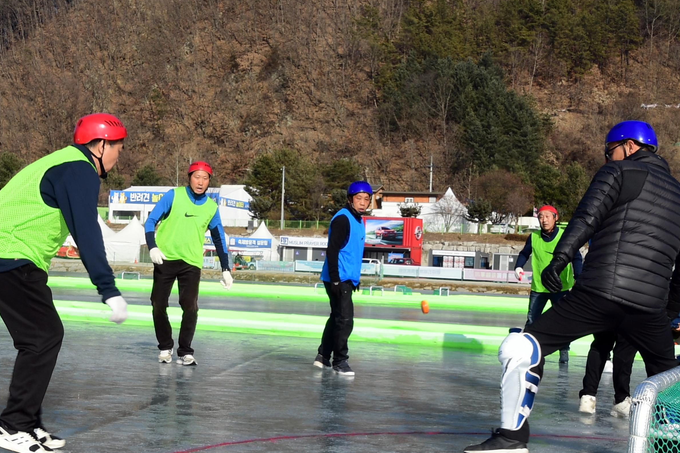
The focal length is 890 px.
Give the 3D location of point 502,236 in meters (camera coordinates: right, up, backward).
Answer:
(12.17, -0.81, -68.03)

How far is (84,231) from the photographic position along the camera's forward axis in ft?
14.7

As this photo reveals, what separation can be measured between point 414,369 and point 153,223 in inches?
117

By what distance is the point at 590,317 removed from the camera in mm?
4961

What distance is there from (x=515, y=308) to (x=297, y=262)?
27963 millimetres

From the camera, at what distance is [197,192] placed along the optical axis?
8.66 meters

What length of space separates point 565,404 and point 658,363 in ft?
6.41

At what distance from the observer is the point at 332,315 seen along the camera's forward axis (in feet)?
28.6

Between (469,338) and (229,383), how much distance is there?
4559 millimetres

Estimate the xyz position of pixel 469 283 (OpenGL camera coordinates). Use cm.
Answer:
(615, -273, -4287)

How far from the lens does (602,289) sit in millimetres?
4953

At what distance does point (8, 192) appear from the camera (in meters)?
4.60

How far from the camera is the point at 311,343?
11.3 meters

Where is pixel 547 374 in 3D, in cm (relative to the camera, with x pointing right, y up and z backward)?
(209, -150, -911)

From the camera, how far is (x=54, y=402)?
604cm

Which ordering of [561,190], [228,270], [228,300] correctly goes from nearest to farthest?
[228,270]
[228,300]
[561,190]

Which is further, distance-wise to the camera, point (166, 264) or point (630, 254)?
point (166, 264)

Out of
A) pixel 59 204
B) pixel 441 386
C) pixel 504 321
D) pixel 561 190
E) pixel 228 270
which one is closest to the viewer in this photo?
pixel 59 204

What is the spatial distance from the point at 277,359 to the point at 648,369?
15.4 feet

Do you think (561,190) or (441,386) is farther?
(561,190)

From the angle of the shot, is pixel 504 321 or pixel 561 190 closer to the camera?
pixel 504 321

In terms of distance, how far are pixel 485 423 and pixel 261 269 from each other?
4087 centimetres

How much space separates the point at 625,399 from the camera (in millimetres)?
6684
